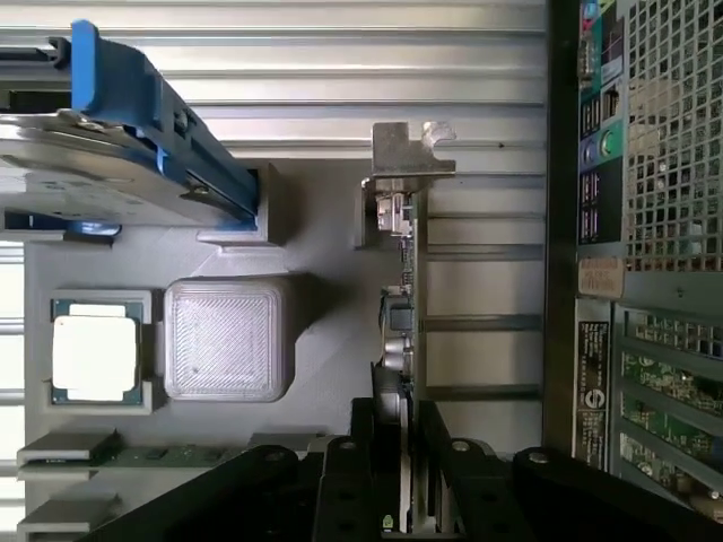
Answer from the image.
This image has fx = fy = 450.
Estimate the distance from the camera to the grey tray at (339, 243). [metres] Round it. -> 0.24 m
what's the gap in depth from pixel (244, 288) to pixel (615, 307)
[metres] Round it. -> 0.13 m
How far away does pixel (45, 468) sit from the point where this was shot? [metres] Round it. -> 0.21 m
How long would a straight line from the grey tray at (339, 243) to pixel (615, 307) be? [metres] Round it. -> 0.15 m
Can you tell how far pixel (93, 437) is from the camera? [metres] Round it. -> 0.23 m
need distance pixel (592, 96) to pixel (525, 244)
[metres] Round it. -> 0.08 m
